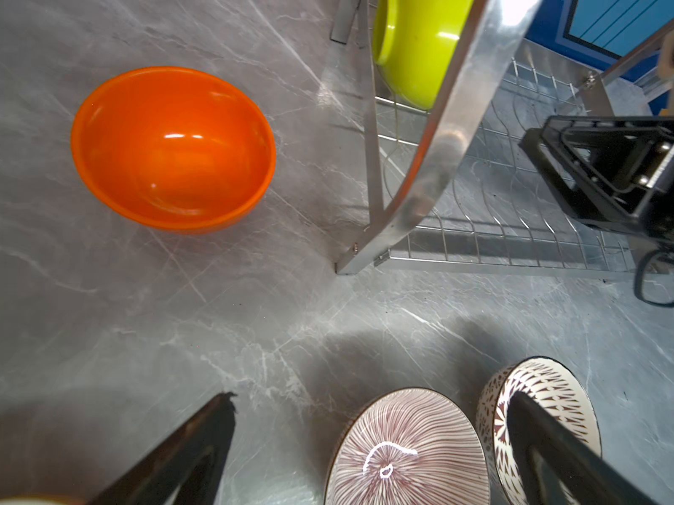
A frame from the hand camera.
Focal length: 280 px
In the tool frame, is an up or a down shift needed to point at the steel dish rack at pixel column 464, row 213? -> down
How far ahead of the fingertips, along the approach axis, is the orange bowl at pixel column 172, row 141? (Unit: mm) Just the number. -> 155
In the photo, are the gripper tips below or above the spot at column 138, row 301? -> Below
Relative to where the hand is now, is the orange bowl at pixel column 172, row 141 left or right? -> left
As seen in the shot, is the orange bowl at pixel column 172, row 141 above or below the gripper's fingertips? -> Above
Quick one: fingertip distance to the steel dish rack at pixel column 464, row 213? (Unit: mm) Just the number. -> 271
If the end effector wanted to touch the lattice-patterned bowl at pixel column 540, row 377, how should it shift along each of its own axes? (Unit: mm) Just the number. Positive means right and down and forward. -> [152, 127, 117]
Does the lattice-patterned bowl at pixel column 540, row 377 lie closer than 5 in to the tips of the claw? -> No
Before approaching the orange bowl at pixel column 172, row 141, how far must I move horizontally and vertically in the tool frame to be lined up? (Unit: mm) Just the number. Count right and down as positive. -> [-146, -60]
